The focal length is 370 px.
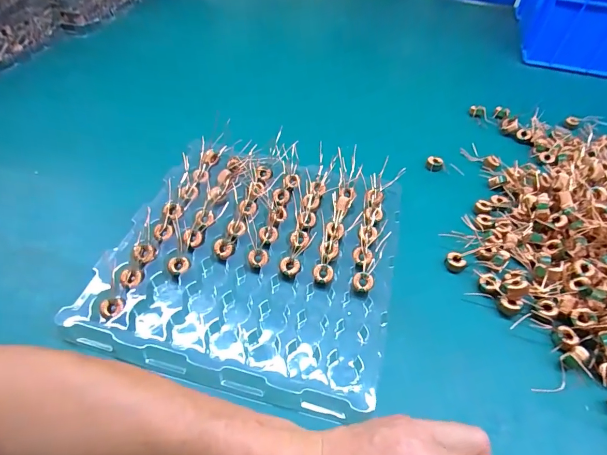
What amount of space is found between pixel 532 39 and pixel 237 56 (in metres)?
0.67

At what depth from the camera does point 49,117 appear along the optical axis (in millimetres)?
621

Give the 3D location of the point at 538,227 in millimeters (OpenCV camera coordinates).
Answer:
(272, 0, 432)

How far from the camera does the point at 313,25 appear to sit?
0.98 metres

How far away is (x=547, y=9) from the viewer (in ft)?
2.23

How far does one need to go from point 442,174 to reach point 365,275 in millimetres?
218

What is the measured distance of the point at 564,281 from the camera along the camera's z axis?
1.248ft

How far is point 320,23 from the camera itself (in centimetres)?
97.8

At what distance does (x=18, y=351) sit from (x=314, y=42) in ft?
3.26

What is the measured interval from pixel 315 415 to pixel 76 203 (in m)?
0.38

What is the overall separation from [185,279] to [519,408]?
1.087 feet

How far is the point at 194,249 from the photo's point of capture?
397 mm

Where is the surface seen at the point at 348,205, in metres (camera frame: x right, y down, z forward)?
(0.052, -0.026, 0.440)

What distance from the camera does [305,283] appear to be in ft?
1.25

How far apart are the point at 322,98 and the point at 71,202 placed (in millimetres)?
865

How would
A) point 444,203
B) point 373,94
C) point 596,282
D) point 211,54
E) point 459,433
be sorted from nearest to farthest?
point 459,433
point 596,282
point 444,203
point 211,54
point 373,94

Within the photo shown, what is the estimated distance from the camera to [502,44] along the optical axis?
0.95 m

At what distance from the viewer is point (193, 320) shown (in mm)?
345

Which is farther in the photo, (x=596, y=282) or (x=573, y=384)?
(x=596, y=282)

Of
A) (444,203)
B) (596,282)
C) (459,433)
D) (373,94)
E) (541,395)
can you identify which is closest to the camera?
(459,433)

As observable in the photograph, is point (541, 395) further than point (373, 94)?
No

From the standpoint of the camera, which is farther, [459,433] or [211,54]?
[211,54]

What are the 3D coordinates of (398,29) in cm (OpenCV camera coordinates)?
(26.1, -54.4, 102.3)
